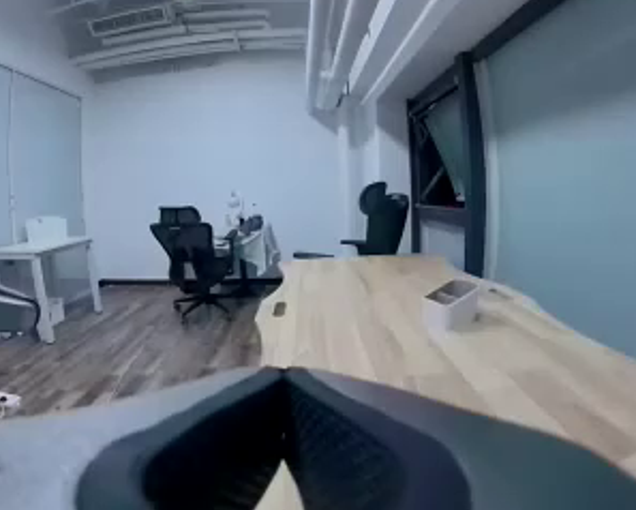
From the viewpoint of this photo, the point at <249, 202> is 3.64 meters away.
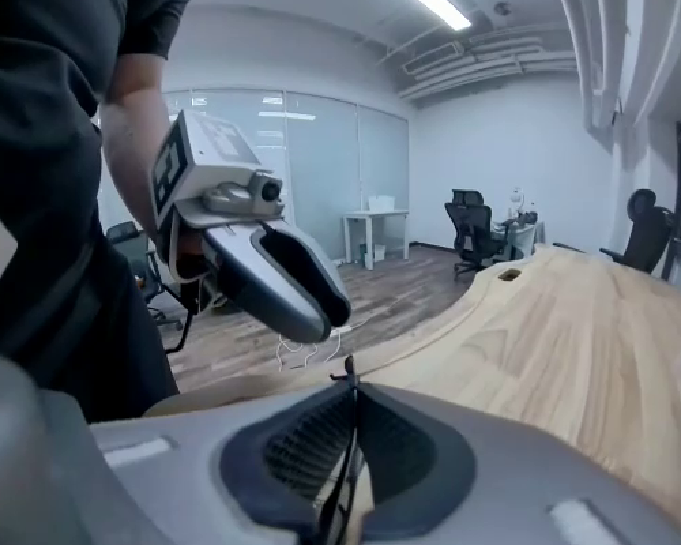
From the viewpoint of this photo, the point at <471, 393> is 0.15 meters away.
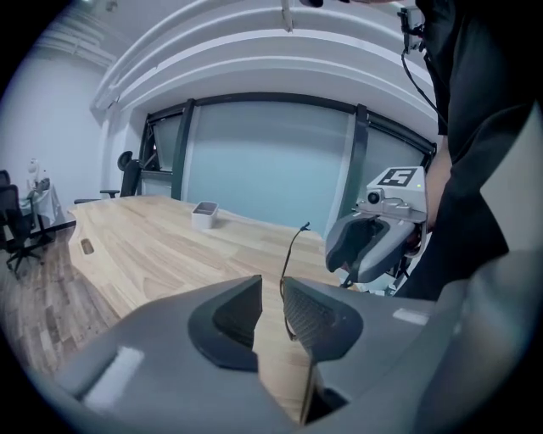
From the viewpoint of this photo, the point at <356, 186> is 0.91 meters away.
